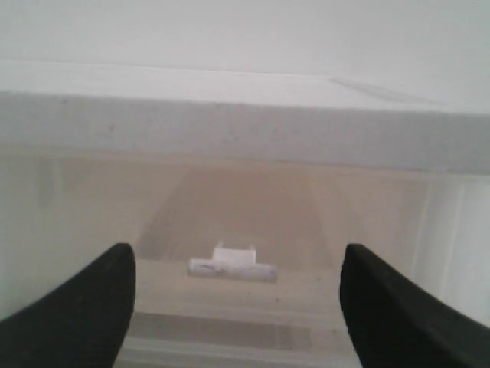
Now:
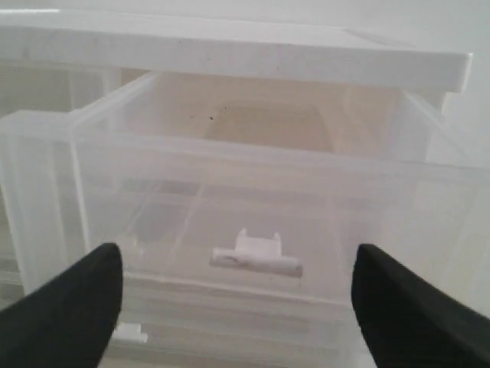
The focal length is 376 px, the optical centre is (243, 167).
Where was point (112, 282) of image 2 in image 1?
on the gripper
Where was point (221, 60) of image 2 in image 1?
[134, 130]
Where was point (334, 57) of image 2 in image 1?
[310, 123]
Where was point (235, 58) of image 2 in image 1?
[156, 126]
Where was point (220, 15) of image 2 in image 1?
[185, 66]
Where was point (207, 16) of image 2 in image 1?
[171, 67]
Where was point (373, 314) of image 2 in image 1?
on the gripper
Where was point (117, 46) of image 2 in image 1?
out of view
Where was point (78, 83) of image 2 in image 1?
out of view
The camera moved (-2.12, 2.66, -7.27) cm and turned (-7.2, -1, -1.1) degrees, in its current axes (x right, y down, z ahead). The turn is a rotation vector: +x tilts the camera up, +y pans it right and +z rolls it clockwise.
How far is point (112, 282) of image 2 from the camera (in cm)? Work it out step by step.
Same point in image 1: it moves with the camera, so can't triangulate
Estimated depth ≈ 10.9 cm
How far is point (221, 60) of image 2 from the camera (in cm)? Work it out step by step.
Same point in image 1: (134, 130)
Lens distortion: small
Without the rotation = (134, 130) rotated by (7.2, 1, 1.1) degrees = (140, 80)
Shift in x = 140 − 221 = -81 px
Pixels from centre = 140 − 243 = -103 px
Depth = (focal length × move right − pixels from centre × move ahead) ÷ shift = (376 × (-2.12) − (-103) × (-7.27)) ÷ (-81) = (-797.12 − 748.81) ÷ (-81) = -1545.93 ÷ (-81) = 19.1 cm
